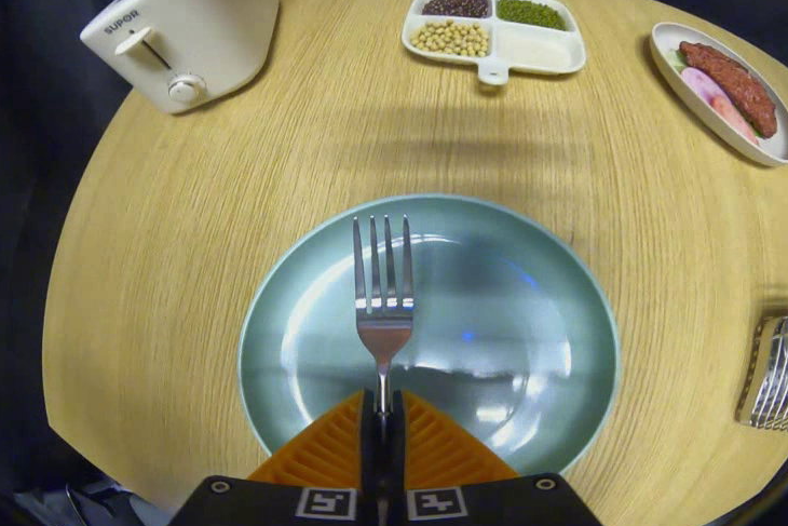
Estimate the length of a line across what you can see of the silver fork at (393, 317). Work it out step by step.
Real size: about 2.6 cm
Edge pixels: (357, 319), (413, 317)
Apparent size = sqrt((413 - 357)^2 + (319 - 317)^2) = 56 px
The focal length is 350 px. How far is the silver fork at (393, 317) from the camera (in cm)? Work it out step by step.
Depth = focal length * real size / apparent size = 350 * 2.6 / 56 = 16.2 cm
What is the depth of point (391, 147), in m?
0.254
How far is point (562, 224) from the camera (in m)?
0.211
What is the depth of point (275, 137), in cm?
28.1
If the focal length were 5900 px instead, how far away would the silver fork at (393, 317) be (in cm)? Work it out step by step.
Depth = focal length * real size / apparent size = 5900 * 2.6 / 56 = 273.9 cm
